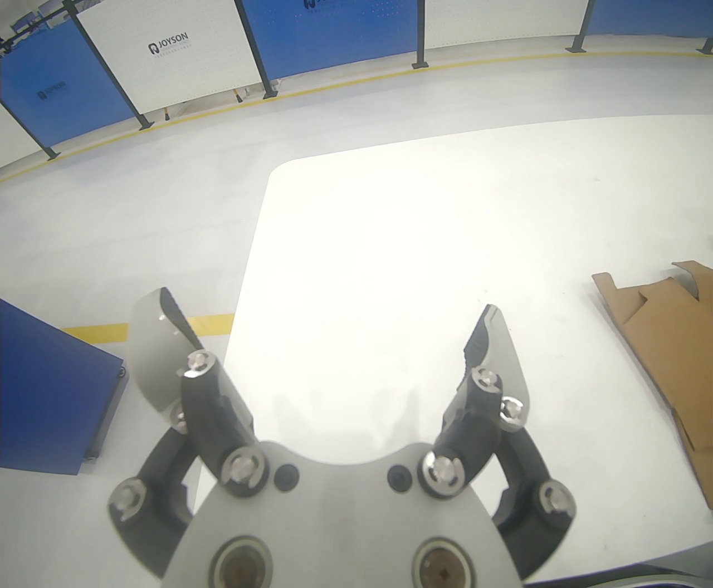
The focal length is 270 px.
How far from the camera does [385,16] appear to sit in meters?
2.162

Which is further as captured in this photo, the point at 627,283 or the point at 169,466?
the point at 627,283

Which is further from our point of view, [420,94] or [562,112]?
[420,94]

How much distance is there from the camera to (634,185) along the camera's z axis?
0.355 m

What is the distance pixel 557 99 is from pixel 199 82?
3.364m

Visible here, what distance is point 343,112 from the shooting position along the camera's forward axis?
7.347 feet

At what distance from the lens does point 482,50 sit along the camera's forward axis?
7.795 feet

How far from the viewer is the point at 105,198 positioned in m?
2.191

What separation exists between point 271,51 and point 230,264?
2.403m

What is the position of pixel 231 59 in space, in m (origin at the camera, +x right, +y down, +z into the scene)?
(-1.151, -2.339, 2.519)

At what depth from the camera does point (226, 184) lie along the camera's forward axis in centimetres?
194.6

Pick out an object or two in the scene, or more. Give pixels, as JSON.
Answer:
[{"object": "carton", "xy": [662, 327]}]

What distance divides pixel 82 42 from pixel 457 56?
145.62 inches

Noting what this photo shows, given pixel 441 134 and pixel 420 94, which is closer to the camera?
pixel 441 134

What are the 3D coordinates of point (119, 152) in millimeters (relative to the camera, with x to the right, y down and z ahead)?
(-2477, -1541, 2741)

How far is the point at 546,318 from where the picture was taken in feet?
0.890

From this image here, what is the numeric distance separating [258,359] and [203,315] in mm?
1177

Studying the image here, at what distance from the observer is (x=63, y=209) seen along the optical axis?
2.258 metres
